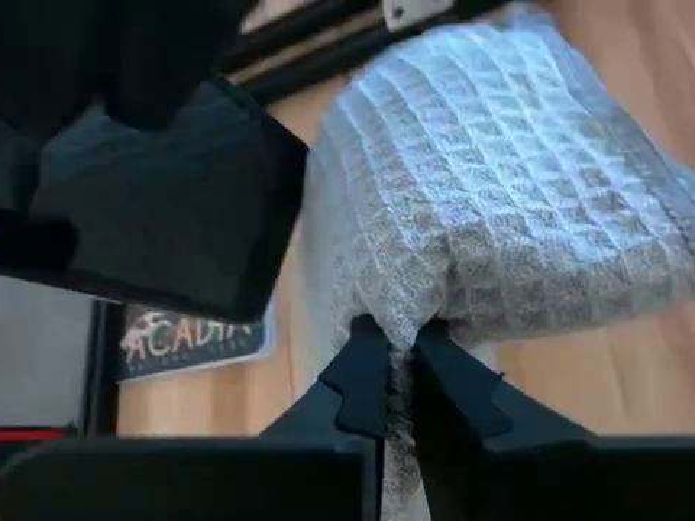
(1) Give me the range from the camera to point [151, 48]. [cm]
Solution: I'd estimate 11.0 cm.
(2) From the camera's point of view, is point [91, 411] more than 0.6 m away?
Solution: no
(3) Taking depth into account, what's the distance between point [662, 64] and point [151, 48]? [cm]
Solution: I get 29.0 cm.
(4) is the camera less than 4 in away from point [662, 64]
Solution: no
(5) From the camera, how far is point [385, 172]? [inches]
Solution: Roughly 4.7 in.
